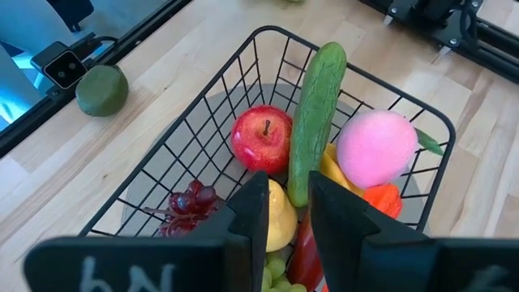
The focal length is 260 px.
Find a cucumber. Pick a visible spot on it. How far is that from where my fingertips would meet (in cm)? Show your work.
Where the fingertips would meet: at (283, 189), depth: about 10.9 cm
Cucumber: at (327, 66), depth: about 24.3 cm
Forward = object depth - fingertip depth = 24.3 - 10.9 = 13.4 cm
Right of the fingertips: about 5.4 cm
Down from the fingertips: about -9.3 cm
Total distance = sqrt(forward^2 + right^2 + down^2) = sqrt(13.4^2 + 5.4^2 + (-9.3)^2) = 17.2 cm
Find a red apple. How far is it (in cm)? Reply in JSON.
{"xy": [262, 126], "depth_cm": 29.2}
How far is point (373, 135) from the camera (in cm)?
24.3
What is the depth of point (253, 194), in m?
0.087
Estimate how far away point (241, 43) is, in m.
0.432
